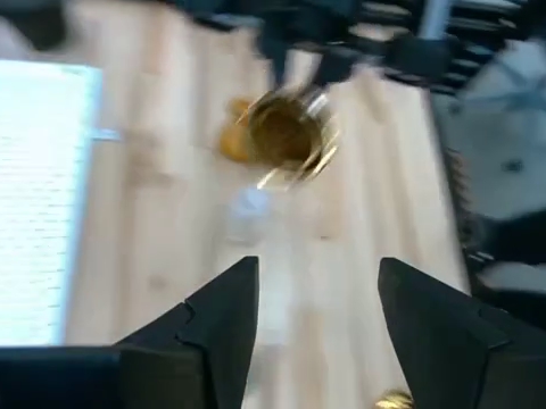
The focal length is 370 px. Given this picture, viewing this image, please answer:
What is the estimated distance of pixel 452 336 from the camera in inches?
2.62

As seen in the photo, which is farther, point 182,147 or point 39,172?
point 182,147

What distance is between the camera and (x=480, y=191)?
166.9cm

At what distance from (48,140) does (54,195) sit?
0.205 feet

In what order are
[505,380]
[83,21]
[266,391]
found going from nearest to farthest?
[505,380] → [266,391] → [83,21]

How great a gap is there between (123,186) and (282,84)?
342mm

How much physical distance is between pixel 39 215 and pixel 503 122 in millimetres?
2081

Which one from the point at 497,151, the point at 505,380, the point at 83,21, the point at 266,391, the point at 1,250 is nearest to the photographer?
the point at 505,380

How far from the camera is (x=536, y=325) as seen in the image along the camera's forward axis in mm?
1079

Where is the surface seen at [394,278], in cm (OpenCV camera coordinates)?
(3.1, 1.9, 9.2)

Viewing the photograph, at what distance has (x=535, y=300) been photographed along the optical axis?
1095 mm

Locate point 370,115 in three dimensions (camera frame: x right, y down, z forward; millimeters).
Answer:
(169, -154, 631)

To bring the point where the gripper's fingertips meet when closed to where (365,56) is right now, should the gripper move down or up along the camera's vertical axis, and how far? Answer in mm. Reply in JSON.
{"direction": "up", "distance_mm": 125}

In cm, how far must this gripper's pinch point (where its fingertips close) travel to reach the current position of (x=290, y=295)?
40.9

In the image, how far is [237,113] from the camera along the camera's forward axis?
1.923 ft

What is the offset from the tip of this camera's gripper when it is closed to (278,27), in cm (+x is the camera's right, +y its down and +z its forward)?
(-1.1, -13.8, 13.7)

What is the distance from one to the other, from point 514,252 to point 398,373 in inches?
27.99

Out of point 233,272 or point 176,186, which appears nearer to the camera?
point 233,272

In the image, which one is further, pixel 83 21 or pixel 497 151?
pixel 497 151

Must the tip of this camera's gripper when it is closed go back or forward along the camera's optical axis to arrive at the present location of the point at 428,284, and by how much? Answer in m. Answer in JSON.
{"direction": "back", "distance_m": 0.026}

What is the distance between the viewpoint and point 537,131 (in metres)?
1.841

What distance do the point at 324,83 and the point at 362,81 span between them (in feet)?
1.407

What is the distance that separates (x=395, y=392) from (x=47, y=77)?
568 millimetres

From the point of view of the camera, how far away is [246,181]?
0.553m

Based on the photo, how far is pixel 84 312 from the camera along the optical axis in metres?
0.458

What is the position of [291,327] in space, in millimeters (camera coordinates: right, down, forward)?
(26, 165, 489)

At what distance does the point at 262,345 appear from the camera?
47.6 centimetres
